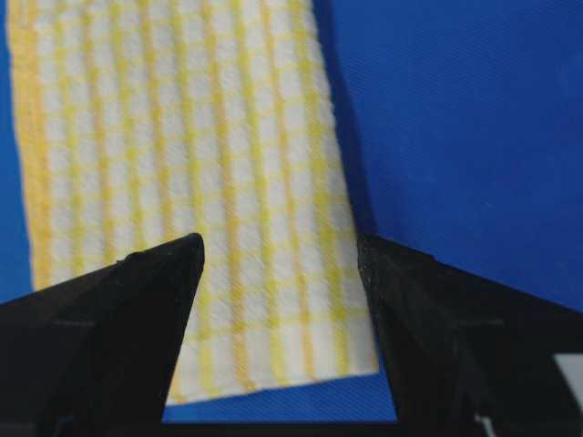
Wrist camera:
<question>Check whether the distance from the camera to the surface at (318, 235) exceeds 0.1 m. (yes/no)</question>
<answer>yes</answer>
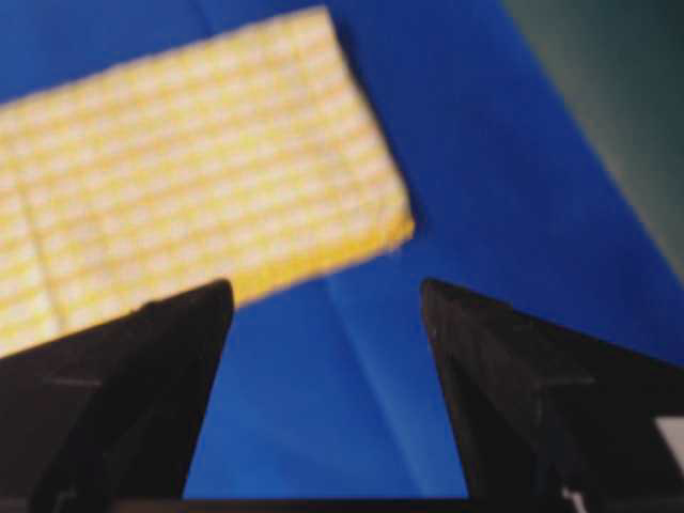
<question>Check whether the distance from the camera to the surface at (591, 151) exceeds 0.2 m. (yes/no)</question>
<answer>yes</answer>
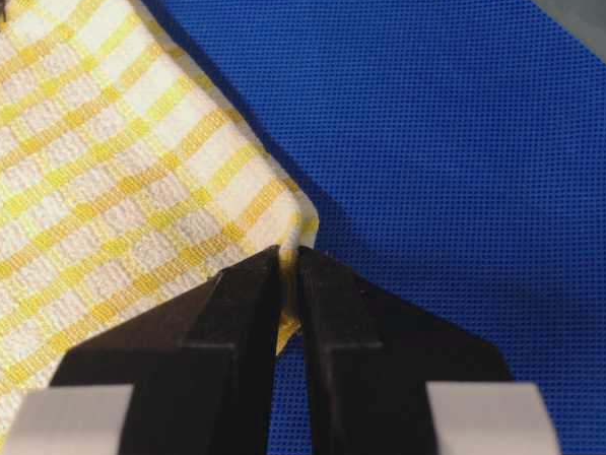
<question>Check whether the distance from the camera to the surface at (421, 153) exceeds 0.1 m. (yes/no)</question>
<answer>yes</answer>
